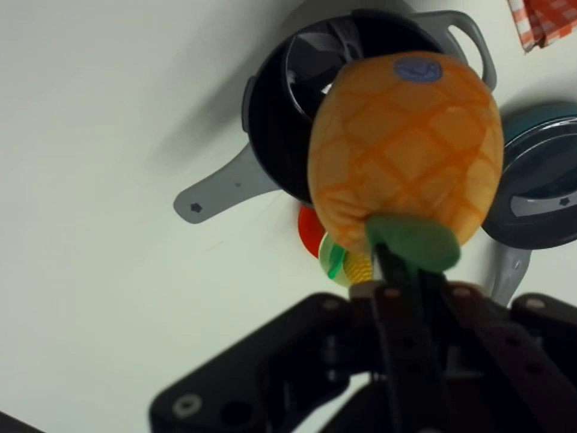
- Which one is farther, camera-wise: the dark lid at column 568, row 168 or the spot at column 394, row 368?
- Of the pair the dark lid at column 568, row 168 and the spot at column 394, row 368, the one farther out is the dark lid at column 568, row 168.
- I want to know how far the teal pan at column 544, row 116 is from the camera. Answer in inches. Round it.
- The teal pan at column 544, row 116 appears at a camera distance of 11 in.
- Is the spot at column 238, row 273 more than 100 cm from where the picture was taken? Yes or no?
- no
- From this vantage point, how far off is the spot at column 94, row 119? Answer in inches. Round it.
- The depth of the spot at column 94, row 119 is 13 in.
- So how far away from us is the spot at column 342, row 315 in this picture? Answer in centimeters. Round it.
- Measured from the camera, the spot at column 342, row 315 is 12 cm away.
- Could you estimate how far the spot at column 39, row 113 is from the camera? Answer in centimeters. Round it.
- The spot at column 39, row 113 appears at a camera distance of 33 cm.
